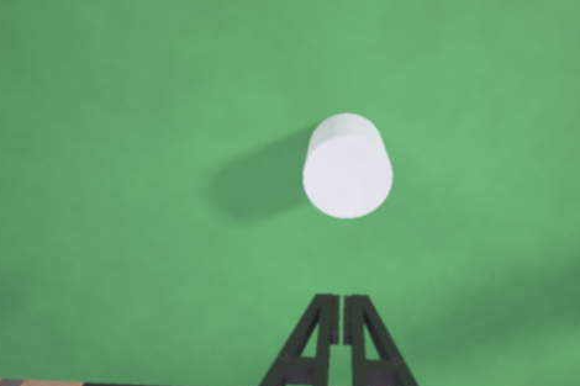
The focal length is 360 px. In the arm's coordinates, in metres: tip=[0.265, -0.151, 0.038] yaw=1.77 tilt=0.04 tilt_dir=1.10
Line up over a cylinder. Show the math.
Cylinder: pixel (347, 167)
Going straight down, the gripper lands at: (339, 175)
Error right in the picture ~ 0.004 m
Error up in the picture ~ 0.004 m
Picture right, in the arm's axes = (cos(yaw), sin(yaw)) = (cos(1.77), sin(1.77)) = (-0.198, 0.980)
Picture up, in the arm's axes = (-sin(yaw), cos(yaw)) = (-0.980, -0.198)
Move = error right * picture right + error up * picture up = 0.004 * (-0.198, 0.980) + 0.004 * (-0.980, -0.198) = (-0.005, 0.003) m
Goal = tip + move = (0.265, -0.151) + (-0.005, 0.003) = (0.260, -0.148) m
Distance to move = sqrt((-0.005)**2 + 0.003**2) = 0.006 m
Lined up already (within 0.02 m)? 0.006 < 0.02, so yes
